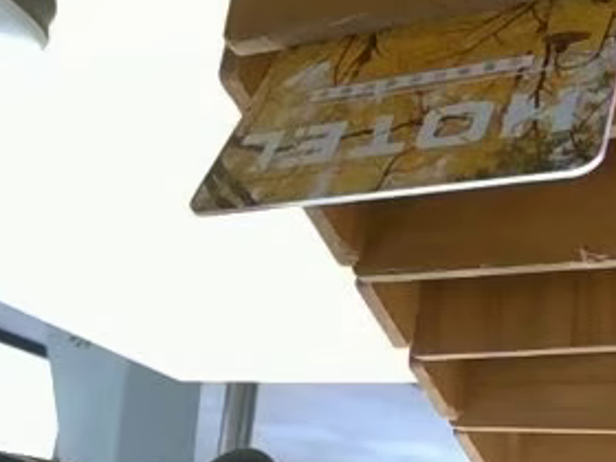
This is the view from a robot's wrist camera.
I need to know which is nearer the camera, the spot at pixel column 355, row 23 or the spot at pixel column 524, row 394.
spot at pixel column 355, row 23
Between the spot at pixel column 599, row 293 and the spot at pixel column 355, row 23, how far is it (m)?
0.07
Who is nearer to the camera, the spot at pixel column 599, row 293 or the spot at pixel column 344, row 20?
spot at pixel column 344, row 20
